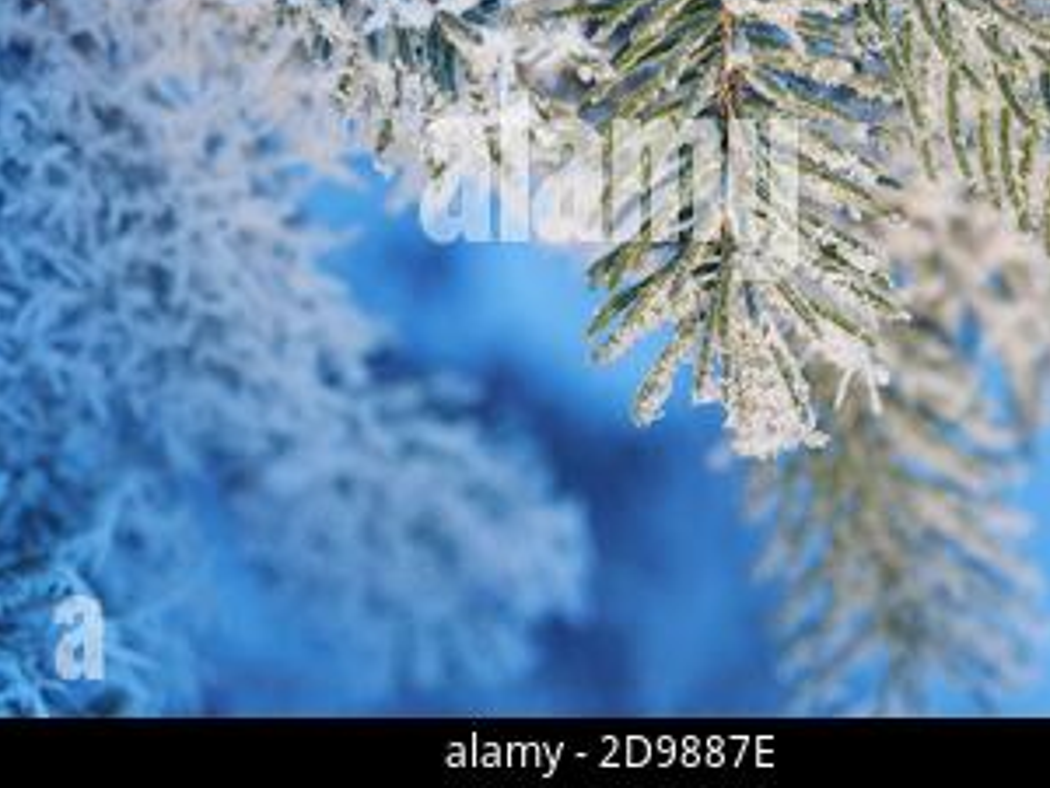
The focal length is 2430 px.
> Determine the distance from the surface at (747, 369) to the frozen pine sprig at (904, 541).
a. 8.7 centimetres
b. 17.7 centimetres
a.
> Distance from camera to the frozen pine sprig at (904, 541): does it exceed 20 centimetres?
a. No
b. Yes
b.
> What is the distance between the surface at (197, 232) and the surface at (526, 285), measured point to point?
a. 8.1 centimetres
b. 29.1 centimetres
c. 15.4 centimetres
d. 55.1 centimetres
a.
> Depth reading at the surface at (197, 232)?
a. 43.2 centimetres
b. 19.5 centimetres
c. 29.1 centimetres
c.
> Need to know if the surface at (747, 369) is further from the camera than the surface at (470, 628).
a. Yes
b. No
b.
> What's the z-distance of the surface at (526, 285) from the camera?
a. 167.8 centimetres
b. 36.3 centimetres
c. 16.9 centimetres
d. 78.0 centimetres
b.
